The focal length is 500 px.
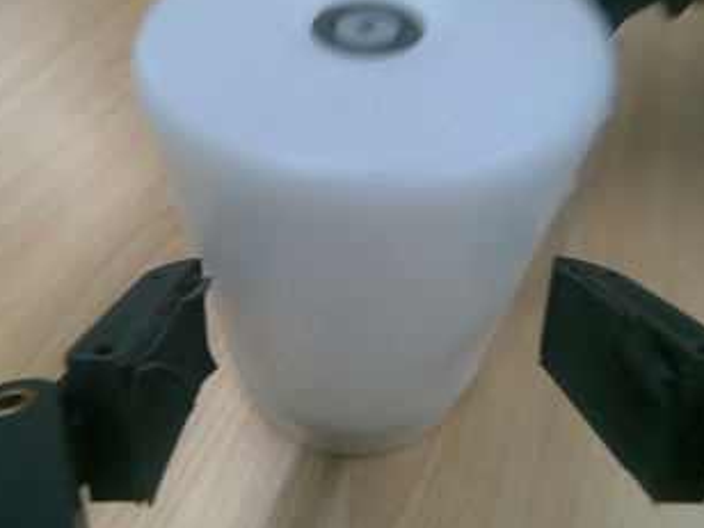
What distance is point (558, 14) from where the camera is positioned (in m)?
0.09

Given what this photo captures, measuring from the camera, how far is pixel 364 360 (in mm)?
100

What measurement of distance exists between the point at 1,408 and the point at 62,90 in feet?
0.85

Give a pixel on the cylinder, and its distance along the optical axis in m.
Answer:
(369, 202), 0.076 m

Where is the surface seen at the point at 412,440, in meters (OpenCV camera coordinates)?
(0.019, 0.057, 0.161)

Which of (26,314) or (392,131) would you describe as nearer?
(392,131)

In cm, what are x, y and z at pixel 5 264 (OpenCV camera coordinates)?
(-14.4, 0.0, 19.5)

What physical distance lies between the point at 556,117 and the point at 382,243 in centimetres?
3.3

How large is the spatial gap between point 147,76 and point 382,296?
0.06 m

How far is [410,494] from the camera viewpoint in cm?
15.3

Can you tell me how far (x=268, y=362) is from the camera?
117 millimetres

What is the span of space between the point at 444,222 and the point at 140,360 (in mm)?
51

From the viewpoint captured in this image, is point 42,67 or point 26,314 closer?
point 26,314

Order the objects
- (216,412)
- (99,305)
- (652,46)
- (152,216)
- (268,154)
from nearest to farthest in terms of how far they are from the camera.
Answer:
1. (268,154)
2. (216,412)
3. (99,305)
4. (152,216)
5. (652,46)

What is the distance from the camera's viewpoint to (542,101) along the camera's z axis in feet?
0.26

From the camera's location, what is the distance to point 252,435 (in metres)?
0.16

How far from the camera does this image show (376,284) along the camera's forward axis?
0.09 meters

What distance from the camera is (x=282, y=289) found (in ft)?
0.28
